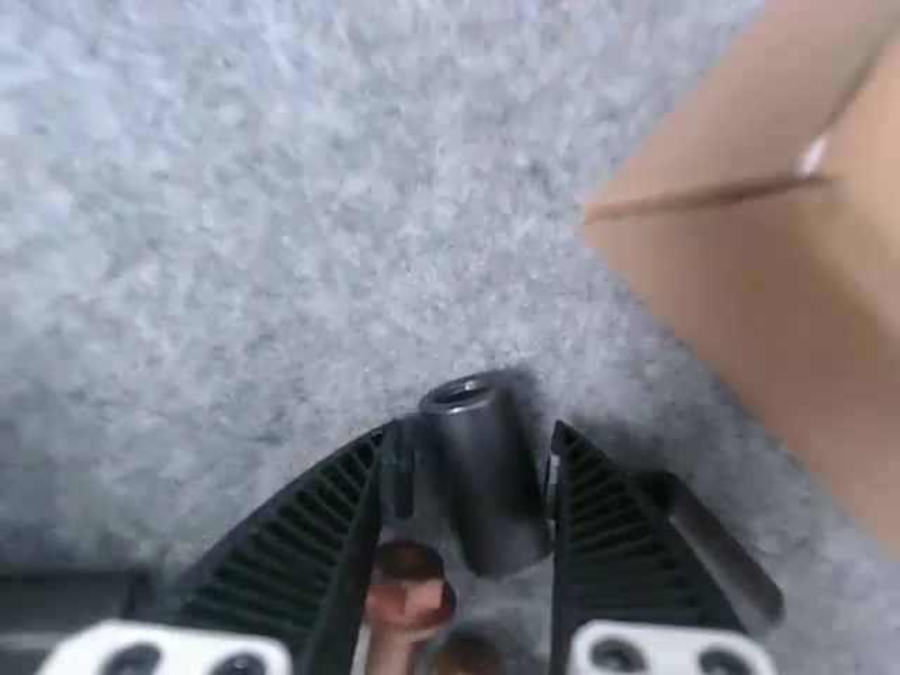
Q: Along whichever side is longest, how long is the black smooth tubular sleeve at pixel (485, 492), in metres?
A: 0.037 m
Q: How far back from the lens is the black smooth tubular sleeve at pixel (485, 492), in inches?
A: 4.4 in
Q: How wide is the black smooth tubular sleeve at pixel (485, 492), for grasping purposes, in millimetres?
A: 18 mm
